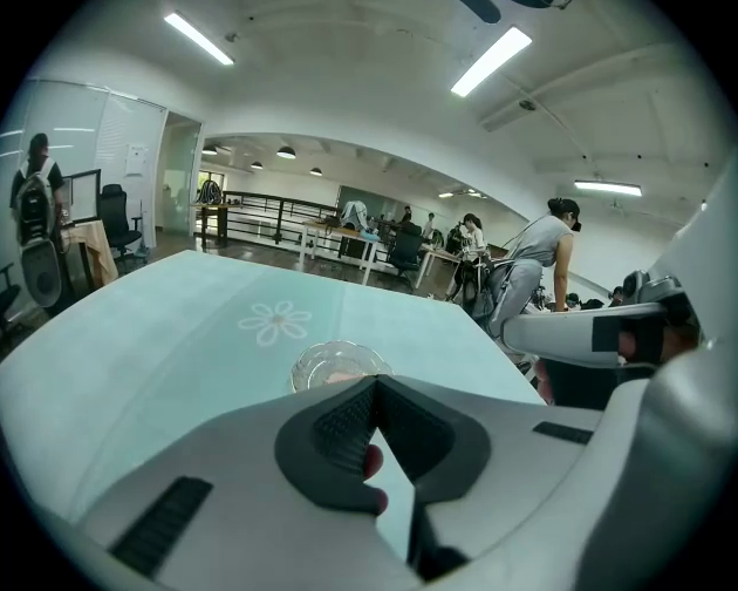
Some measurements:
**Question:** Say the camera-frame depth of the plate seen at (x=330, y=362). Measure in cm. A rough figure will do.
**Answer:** 29 cm

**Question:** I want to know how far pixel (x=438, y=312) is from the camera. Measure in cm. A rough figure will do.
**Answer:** 61 cm

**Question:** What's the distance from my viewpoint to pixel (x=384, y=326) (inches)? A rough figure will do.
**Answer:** 18 in

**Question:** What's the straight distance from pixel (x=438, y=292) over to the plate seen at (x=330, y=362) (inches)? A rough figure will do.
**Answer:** 124 in

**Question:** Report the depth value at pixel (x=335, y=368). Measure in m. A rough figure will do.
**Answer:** 0.28 m

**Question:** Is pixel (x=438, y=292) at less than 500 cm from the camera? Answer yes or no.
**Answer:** yes

